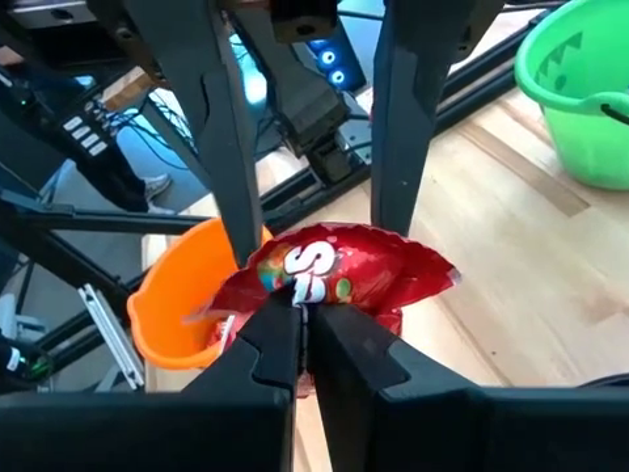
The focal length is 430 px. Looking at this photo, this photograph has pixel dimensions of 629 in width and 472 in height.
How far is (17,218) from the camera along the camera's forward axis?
1.529ft

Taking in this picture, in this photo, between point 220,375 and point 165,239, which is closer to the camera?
point 220,375

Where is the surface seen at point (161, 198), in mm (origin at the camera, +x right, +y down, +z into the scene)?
(-748, -183, 2019)

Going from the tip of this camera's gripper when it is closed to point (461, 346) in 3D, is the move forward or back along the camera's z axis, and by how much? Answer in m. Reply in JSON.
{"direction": "forward", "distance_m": 0.294}

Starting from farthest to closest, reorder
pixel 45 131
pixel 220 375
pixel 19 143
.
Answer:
pixel 19 143, pixel 45 131, pixel 220 375

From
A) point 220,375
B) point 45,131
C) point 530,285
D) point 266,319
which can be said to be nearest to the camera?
point 220,375

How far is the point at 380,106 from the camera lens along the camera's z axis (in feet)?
0.37

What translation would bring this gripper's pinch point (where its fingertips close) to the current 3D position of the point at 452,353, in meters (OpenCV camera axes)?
(0.126, 0.090, 0.294)

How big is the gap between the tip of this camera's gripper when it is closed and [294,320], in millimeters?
28

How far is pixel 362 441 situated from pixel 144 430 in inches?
1.57

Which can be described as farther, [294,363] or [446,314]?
[446,314]

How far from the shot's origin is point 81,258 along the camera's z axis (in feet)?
1.76

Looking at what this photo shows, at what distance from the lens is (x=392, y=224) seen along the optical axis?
0.356 ft

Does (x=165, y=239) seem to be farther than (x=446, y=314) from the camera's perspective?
Yes

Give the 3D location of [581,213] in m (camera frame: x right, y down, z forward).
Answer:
(0.254, -0.022, 0.432)

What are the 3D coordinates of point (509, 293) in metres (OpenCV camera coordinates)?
(0.179, 0.053, 0.415)

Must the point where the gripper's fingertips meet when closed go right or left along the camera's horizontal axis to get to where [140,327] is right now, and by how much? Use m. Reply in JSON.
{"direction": "left", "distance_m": 0.173}

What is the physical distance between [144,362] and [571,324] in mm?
500

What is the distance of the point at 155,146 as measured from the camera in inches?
71.88

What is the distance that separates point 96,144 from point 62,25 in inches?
65.98

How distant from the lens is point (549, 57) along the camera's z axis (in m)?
0.42

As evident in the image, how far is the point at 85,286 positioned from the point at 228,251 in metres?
0.22

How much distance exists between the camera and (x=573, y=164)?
425mm

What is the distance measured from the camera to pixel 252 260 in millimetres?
106

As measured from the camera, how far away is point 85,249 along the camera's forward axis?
2.031ft

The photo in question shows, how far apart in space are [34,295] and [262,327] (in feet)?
10.11

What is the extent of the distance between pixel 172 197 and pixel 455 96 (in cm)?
165.4
